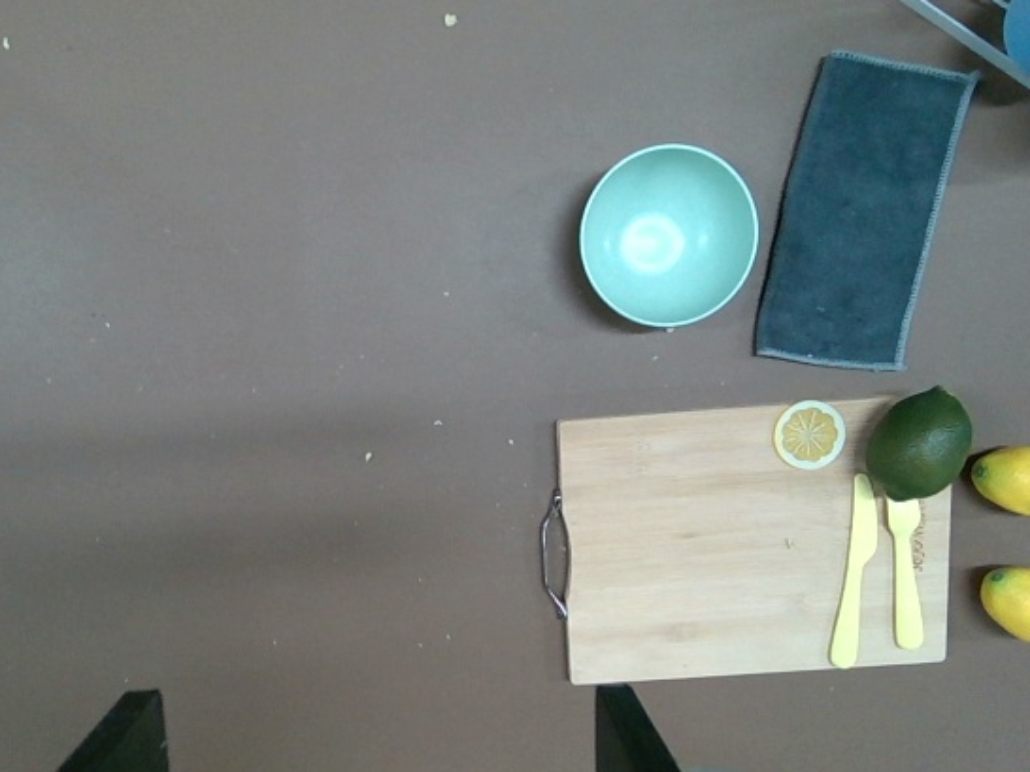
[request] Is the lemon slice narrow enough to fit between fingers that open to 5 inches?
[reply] Yep.
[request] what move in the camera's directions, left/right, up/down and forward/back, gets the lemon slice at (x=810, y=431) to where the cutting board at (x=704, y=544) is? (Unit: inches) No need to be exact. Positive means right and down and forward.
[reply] [-3, 4, 1]
